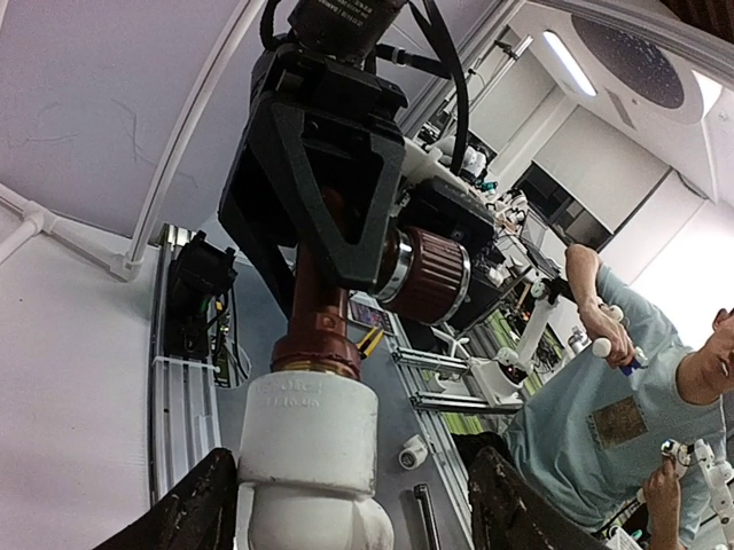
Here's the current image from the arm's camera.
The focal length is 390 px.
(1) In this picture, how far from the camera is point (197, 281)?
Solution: Around 51.4 cm.
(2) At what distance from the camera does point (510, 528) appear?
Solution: Around 6.5 cm.
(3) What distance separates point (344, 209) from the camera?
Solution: Around 14.4 cm.
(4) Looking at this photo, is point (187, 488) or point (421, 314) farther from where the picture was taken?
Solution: Point (421, 314).
